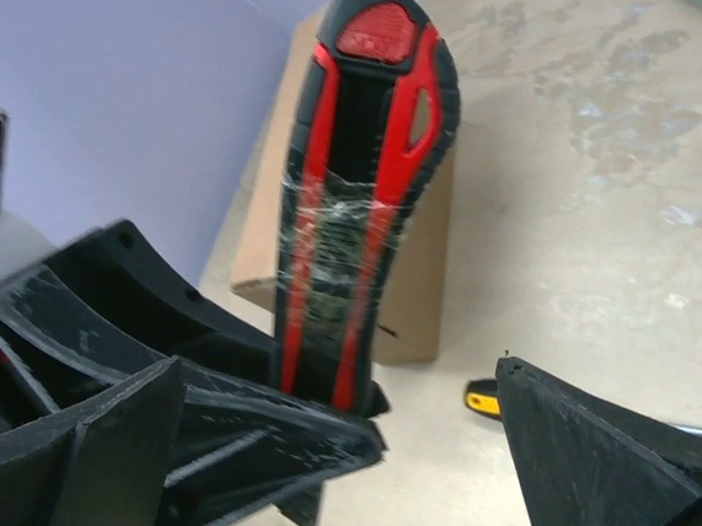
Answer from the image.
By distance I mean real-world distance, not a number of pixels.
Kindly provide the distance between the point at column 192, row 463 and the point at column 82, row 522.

Approximately 3.3 inches

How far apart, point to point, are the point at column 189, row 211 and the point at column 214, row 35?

Approximately 11.1 inches

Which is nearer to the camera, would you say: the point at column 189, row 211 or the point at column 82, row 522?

The point at column 82, row 522

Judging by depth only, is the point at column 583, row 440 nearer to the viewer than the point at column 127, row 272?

Yes

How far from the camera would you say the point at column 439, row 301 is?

Approximately 18.5 inches

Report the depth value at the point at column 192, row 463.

Approximately 6.6 inches

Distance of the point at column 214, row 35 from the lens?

Approximately 32.7 inches

